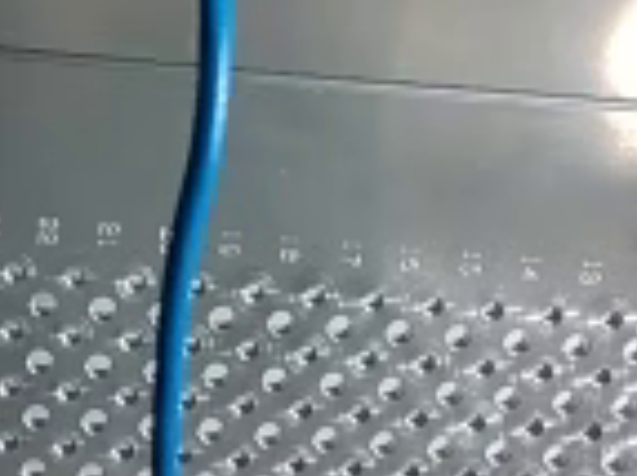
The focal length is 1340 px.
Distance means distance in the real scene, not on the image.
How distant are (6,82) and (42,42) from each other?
0.02 m

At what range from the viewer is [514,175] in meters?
0.45

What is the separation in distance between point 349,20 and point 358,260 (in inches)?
3.02

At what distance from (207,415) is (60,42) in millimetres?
133

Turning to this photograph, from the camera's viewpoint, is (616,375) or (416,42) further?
(616,375)

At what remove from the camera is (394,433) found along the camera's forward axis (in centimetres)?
46.1

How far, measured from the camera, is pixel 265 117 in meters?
0.43

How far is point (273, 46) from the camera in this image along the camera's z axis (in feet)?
1.41

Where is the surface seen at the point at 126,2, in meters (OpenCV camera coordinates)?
(-0.060, -0.073, 0.423)

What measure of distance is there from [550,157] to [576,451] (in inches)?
4.04

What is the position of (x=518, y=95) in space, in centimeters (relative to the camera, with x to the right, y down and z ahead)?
(6.3, -4.5, 44.4)

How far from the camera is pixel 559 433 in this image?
1.533ft

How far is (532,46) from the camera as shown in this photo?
1.442 feet

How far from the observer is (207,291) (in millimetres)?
445

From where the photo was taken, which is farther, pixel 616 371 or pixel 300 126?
pixel 616 371

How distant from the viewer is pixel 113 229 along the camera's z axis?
0.44 metres

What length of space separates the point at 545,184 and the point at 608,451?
0.318ft

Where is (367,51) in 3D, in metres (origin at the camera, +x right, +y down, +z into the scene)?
(0.015, -0.058, 0.434)

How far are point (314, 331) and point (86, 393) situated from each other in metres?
0.08

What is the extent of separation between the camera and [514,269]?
454 millimetres
